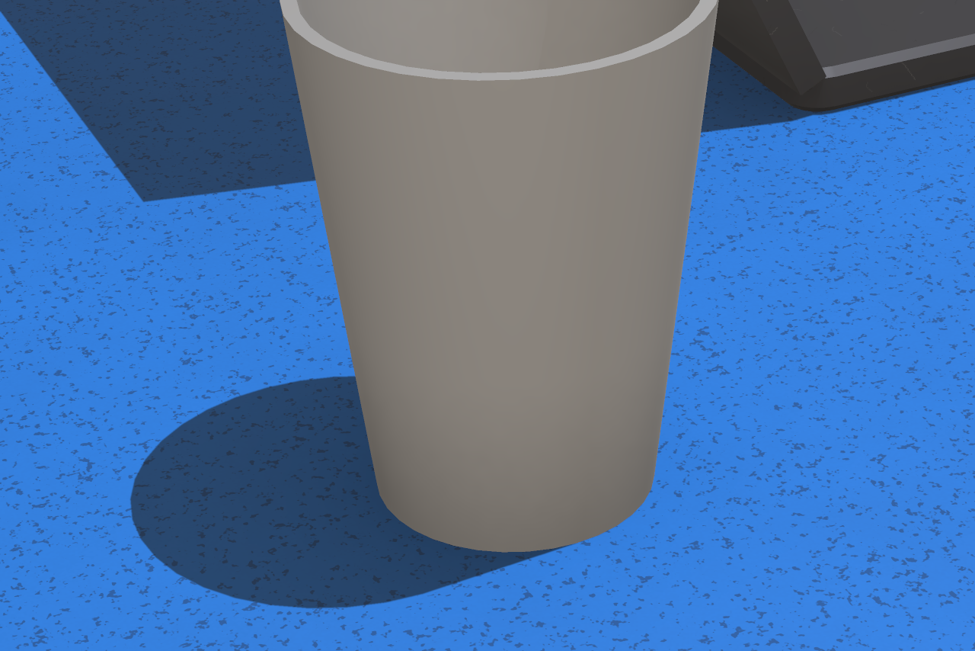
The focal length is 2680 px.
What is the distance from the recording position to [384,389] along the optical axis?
496 mm

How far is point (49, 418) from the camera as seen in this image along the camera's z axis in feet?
1.813

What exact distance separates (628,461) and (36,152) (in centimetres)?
21.8

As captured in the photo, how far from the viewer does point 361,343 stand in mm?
496

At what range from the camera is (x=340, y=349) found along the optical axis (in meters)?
0.573

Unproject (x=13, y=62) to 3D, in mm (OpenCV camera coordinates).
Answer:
(-125, -69, 707)

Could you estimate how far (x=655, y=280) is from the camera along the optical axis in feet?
1.589

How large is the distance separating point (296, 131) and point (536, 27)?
0.159 meters

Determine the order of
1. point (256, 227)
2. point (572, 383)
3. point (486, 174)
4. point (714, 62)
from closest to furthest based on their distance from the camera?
point (486, 174), point (572, 383), point (256, 227), point (714, 62)

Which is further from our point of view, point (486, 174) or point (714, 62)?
point (714, 62)

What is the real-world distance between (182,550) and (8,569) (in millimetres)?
33

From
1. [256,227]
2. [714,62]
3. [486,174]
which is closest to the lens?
[486,174]

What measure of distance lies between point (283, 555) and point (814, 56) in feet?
0.714

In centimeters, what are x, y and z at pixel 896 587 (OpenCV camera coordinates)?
(7.5, 4.8, 49.2)

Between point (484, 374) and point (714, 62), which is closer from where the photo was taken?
point (484, 374)

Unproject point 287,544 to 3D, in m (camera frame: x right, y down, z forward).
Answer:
(-0.038, 0.042, 0.510)

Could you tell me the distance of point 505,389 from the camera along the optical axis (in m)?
0.483

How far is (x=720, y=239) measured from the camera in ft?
2.001

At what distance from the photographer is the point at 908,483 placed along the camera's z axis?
0.522 meters

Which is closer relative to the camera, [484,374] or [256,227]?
[484,374]

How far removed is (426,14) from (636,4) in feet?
0.133

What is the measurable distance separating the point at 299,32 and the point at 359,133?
0.067 feet

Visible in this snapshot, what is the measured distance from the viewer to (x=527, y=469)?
49.4 cm
